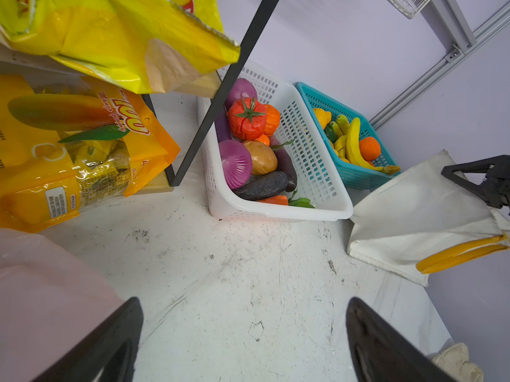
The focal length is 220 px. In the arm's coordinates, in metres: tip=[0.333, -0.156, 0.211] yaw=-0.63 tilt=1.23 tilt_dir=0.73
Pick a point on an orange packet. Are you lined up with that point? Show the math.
Orange packet: at (45, 149)
Where the gripper would land if lowered straight down: (148, 356)
Error right in the picture ≈ -0.148 m
Error up in the picture ≈ 0.138 m
Picture right, in the arm's axes = (cos(yaw), sin(yaw)) = (cos(-0.63), sin(-0.63)) = (0.808, -0.589)
Picture up, in the arm's axes = (-sin(yaw), cos(yaw)) = (0.589, 0.808)
Move = error right × picture right + error up × picture up = -0.148 × (0.808, -0.589) + 0.138 × (0.589, 0.808) = (-0.038, 0.199) m
Goal = tip + move = (0.333, -0.156) + (-0.038, 0.199) = (0.295, 0.043) m
Length of the move = √((-0.038)² + 0.199²) = 0.203 m
Lined up (within 0.02 m)? 0.203 ≥ 0.02, so no
